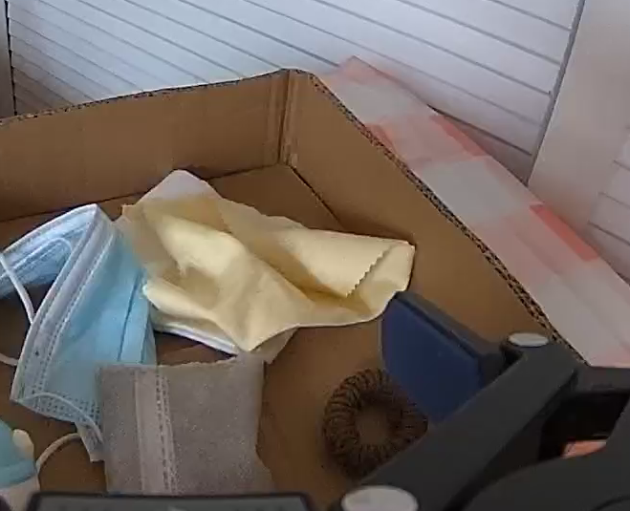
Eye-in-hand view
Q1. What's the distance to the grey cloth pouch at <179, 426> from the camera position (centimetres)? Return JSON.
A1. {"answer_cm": 25.4}

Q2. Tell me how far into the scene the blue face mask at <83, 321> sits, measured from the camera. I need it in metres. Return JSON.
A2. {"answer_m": 0.276}

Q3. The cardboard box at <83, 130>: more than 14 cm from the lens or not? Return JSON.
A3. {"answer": true}

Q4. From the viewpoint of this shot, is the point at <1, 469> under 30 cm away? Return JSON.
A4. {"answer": true}

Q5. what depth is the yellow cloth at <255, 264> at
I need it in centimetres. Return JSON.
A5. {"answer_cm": 29.9}

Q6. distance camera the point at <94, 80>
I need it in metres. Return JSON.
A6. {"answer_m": 0.795}

